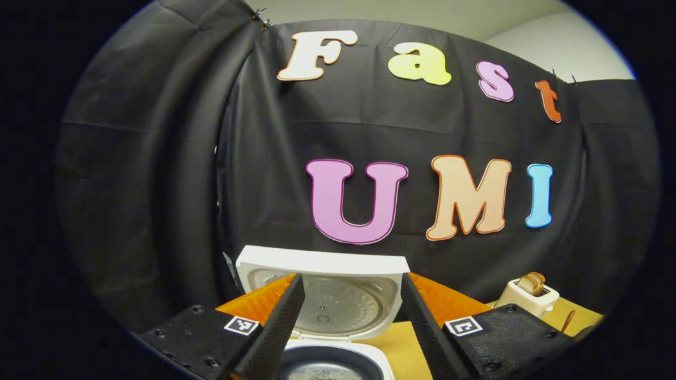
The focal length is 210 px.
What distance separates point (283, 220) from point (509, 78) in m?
1.074

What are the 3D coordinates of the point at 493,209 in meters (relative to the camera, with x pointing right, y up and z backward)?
(0.508, -0.078, -0.533)

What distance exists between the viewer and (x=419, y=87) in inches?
21.86

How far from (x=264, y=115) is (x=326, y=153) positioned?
261 millimetres

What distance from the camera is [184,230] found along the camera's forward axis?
44.4cm

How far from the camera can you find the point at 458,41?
0.521m

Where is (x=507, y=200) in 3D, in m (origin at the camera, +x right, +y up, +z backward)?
(0.580, -0.047, -0.530)

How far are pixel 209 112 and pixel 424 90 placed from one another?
0.681 m

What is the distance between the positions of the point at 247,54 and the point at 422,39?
678 mm

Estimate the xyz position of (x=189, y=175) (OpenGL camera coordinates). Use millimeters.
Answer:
(-414, 42, -461)

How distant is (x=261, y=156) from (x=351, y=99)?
1.135 ft

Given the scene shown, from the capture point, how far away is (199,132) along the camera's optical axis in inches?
18.66

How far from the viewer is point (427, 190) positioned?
1.845ft

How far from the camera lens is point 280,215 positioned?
0.604m

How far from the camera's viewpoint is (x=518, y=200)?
0.526 meters

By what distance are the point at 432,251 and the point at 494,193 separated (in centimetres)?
29.9

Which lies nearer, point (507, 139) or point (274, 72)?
point (507, 139)

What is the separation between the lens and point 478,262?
1.824ft

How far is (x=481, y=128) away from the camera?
532 millimetres
